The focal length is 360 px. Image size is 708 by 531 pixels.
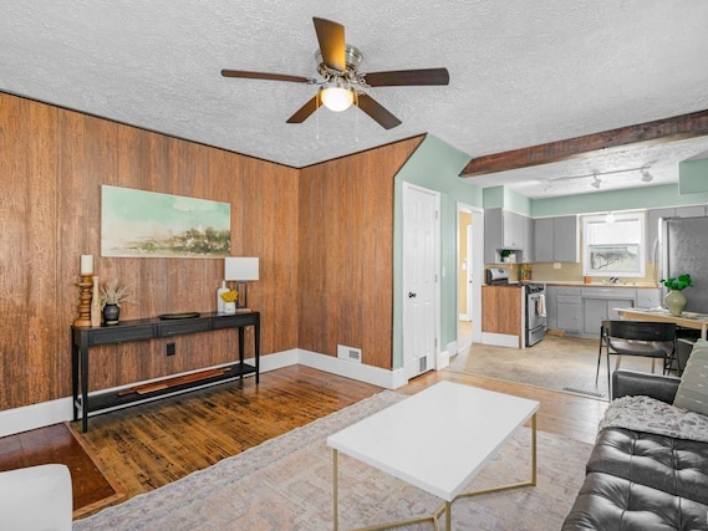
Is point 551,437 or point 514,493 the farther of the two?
point 551,437

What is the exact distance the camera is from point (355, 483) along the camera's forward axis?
2.15 m

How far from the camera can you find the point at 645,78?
2509 mm

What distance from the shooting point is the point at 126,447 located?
260cm

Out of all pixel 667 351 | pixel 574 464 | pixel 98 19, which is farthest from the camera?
pixel 667 351

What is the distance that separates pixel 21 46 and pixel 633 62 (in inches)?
149

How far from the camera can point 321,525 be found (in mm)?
1807

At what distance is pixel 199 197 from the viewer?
12.9ft

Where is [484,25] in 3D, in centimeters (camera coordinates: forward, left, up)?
(196, -71, 131)

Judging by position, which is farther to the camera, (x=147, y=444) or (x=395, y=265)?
(x=395, y=265)

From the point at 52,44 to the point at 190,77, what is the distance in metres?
0.74

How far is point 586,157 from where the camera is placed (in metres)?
3.93

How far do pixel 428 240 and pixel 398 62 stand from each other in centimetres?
236

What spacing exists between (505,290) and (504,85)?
3706mm

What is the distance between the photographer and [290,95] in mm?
2743

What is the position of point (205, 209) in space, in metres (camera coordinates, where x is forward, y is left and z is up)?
(3.96, 1.60, 0.61)

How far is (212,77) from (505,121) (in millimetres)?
2504

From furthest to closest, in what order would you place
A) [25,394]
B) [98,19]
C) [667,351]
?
[667,351], [25,394], [98,19]

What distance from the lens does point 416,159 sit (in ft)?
12.5

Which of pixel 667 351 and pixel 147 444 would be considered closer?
pixel 147 444

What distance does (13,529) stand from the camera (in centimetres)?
110

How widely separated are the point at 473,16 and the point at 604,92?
1518 mm

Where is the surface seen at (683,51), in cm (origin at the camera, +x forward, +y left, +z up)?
(217, -200, 130)
